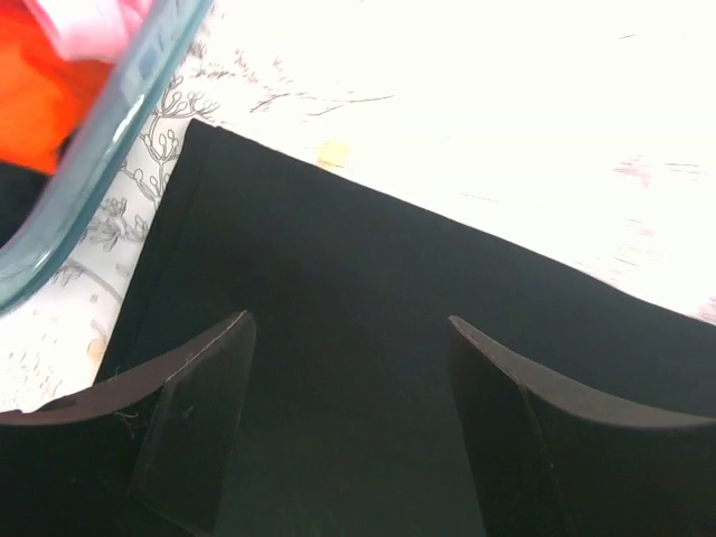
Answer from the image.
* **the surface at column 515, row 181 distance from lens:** 252 millimetres
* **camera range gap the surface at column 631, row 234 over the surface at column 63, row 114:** 97 millimetres
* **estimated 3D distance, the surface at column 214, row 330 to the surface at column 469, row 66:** 207 millimetres
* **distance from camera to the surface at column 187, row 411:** 92 millimetres
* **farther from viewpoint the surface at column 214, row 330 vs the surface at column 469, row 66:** the surface at column 469, row 66
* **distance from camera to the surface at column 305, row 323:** 237 millimetres
